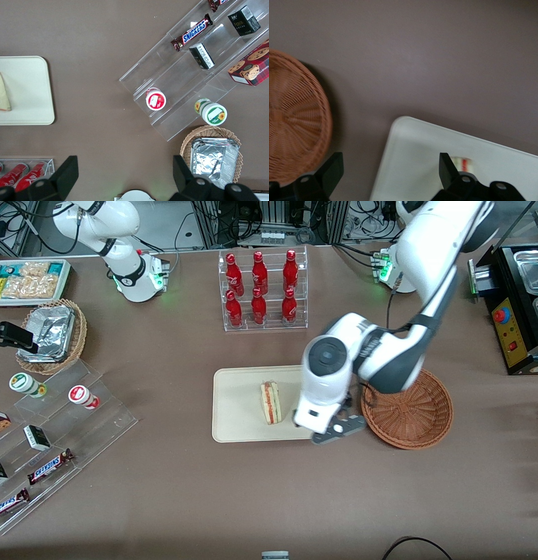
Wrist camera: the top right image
Estimate the distance between the camera and the tray seen at 416,159. Answer in mm. Tell me briefly.
379 mm.
Depth of the surface at 388,155 from the viewer, in mm? Tell me briefly.
Approximately 383 mm.
From this vantage point, how far off is the surface at 363,87, in mm? Tell me briefly.
Maybe 374 mm.
Please report the distance between the lens and the sandwich seen at 465,163. Answer in mm. Tell me briefly.
Roughly 363 mm.
The surface at 528,46 is how far from the camera, in mm? Tell me briefly.
Close to 341 mm.
Depth reading at the surface at 381,109, in mm? Tell me briefly.
It's roughly 376 mm from the lens.
Q: distance between the tray seen at 416,159 and the sandwich seen at 465,163, in mm? Tell me briefly.
111 mm or so.
